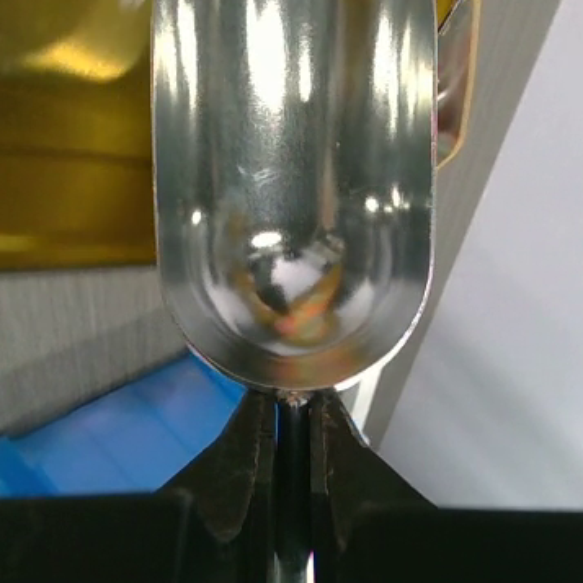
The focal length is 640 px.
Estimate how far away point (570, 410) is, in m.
0.65
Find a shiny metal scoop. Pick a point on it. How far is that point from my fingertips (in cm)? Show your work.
Where the fingertips would meet: pixel (297, 393), depth ≈ 14.9 cm
Shiny metal scoop: pixel (294, 43), depth ≈ 11.2 cm
Forward = object depth - fingertip depth = 11.2 - 14.9 = -3.7 cm
Right of the fingertips ≈ 0.0 cm
Down from the fingertips ≈ -6.6 cm
Distance = √(forward² + right² + down²) = √((-3.7)² + 0.0² + (-6.6)²) = 7.6 cm
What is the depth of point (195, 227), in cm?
11.7
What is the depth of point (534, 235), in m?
0.60
